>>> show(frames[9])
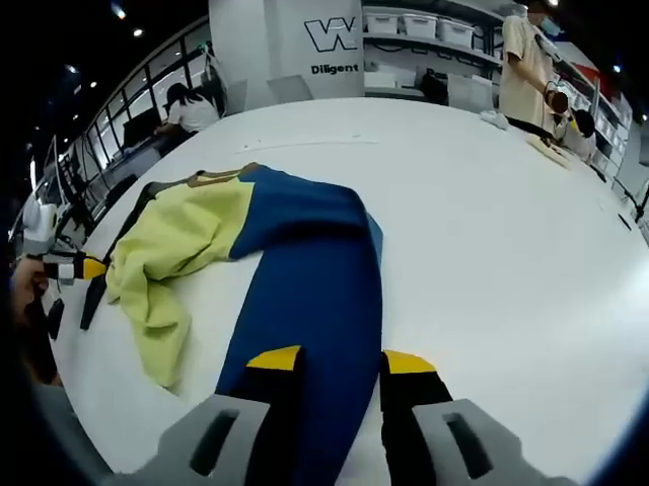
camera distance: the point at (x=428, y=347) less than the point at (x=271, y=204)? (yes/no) yes
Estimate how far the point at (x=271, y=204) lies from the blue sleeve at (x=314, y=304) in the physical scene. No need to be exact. 11 centimeters
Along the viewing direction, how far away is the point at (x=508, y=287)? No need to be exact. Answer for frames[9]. 14 centimeters
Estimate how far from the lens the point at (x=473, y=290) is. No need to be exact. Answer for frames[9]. 14 centimeters
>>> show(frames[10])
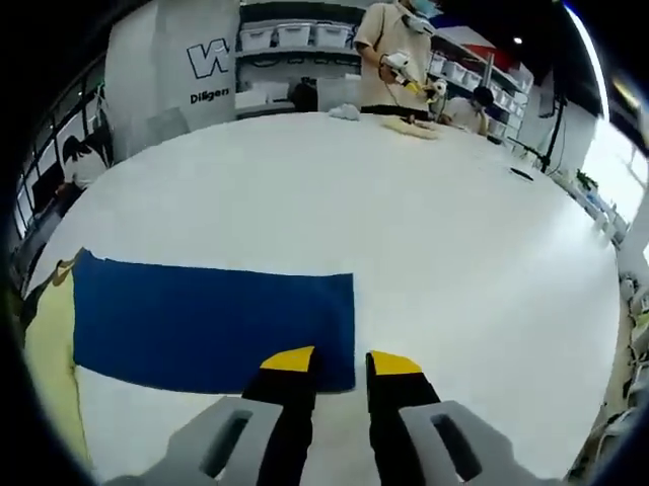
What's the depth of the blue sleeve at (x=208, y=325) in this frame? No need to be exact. 13 centimeters
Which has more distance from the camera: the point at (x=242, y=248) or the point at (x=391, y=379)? the point at (x=242, y=248)
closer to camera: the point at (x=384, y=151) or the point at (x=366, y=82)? the point at (x=384, y=151)
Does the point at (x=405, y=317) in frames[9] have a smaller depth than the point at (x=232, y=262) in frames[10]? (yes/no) yes
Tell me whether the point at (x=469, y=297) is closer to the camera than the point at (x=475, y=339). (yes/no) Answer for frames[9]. no
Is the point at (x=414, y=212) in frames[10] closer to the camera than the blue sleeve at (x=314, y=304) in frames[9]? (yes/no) no
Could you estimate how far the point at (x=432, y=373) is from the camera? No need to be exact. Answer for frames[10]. 12 centimeters
